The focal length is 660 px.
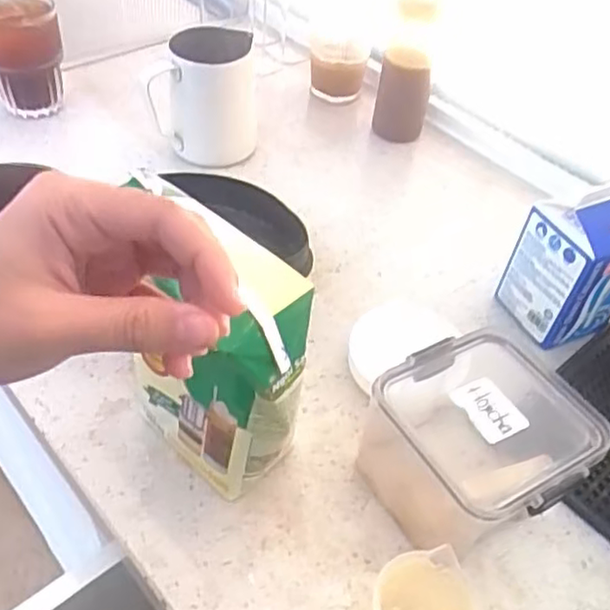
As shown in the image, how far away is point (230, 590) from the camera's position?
401 millimetres

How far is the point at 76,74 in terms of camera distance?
0.803m

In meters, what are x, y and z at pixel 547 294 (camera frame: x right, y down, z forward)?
(0.193, -0.009, 0.527)

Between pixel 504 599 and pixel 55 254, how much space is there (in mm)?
350

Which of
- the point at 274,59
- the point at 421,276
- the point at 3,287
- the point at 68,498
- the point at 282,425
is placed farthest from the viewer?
the point at 68,498

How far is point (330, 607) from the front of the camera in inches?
15.75

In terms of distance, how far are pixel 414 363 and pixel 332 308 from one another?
0.528 feet

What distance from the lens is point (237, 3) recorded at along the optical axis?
0.900 meters

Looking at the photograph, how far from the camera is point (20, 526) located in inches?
48.48

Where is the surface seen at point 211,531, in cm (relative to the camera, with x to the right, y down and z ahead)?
(-6.0, 14.6, 42.6)

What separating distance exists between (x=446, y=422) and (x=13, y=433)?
0.984 meters

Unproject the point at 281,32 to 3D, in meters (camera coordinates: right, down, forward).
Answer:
(-0.032, -0.368, 0.891)

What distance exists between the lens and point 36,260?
205 mm

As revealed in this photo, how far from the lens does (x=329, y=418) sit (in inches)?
19.34

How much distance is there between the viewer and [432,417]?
494 mm

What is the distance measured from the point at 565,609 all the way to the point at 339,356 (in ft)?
0.757

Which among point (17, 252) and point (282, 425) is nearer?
point (17, 252)

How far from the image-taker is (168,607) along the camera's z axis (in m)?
0.392

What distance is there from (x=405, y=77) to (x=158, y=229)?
0.570 metres

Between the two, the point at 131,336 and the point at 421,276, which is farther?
the point at 421,276

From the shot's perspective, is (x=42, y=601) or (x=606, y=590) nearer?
(x=606, y=590)

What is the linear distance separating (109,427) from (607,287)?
39.1cm

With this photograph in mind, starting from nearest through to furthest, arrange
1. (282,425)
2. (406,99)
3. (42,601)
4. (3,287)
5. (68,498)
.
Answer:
(3,287)
(282,425)
(42,601)
(406,99)
(68,498)
